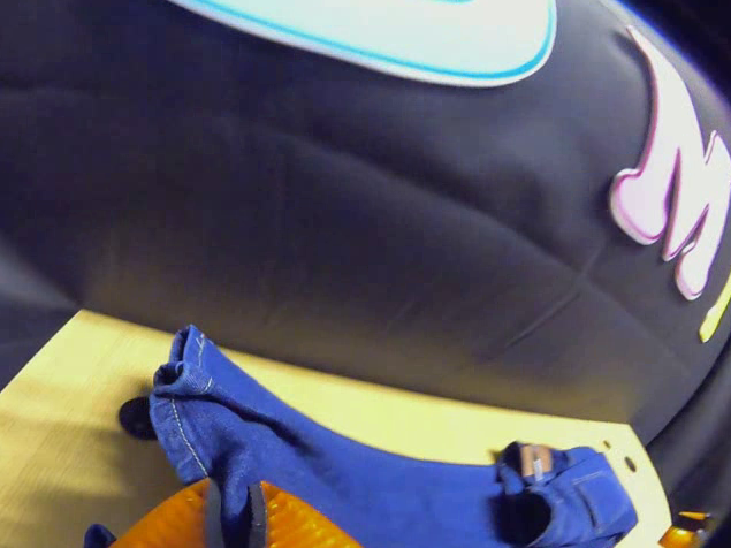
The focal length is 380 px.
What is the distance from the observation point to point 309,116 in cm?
21.2

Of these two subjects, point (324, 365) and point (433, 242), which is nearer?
point (433, 242)

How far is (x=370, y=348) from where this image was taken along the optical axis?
38.7cm

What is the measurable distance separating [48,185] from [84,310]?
0.582 feet

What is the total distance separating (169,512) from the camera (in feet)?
0.267

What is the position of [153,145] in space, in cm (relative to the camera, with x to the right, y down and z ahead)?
(-13.2, -10.4, 20.5)

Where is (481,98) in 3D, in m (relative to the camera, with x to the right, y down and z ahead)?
(0.088, -0.131, 0.214)

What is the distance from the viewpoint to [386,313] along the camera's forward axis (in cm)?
34.7

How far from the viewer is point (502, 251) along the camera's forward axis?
0.303 metres

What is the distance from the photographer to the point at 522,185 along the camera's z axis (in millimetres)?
262

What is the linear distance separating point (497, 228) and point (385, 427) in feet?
0.898

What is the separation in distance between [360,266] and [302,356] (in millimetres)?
154

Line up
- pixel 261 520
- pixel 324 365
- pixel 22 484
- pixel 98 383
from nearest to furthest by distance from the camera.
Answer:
pixel 261 520, pixel 22 484, pixel 98 383, pixel 324 365

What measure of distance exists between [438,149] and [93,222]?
0.885 ft

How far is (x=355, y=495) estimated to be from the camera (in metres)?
0.259

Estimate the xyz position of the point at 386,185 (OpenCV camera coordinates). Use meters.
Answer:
(0.017, -0.069, 0.253)

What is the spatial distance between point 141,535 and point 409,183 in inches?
10.30

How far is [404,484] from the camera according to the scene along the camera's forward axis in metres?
0.298

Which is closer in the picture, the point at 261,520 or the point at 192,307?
the point at 261,520

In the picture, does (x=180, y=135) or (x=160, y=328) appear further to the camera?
(x=160, y=328)

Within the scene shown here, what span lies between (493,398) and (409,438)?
17.1cm

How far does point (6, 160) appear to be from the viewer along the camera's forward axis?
6.78 inches

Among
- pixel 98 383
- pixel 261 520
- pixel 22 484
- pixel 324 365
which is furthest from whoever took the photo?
pixel 324 365
